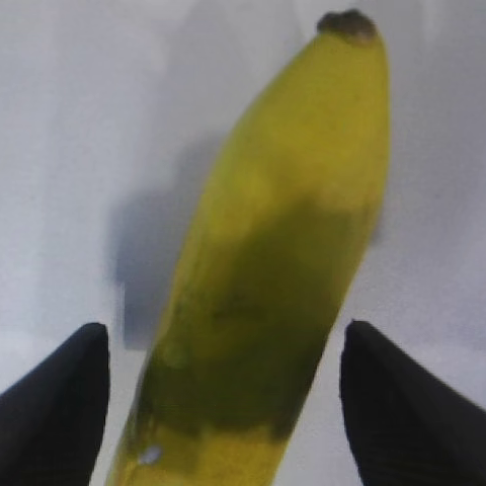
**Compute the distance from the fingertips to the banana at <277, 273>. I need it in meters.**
0.040

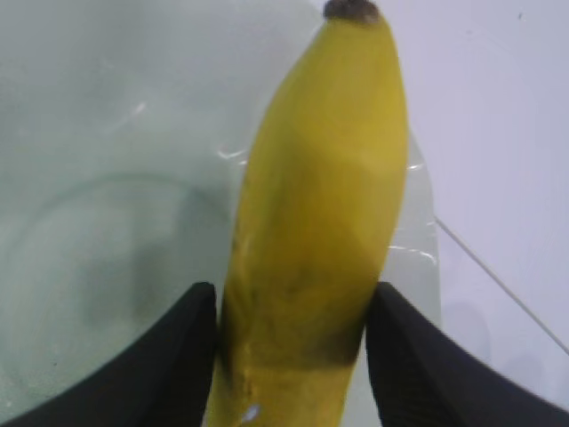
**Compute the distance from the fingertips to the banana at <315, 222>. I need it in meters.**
0.039

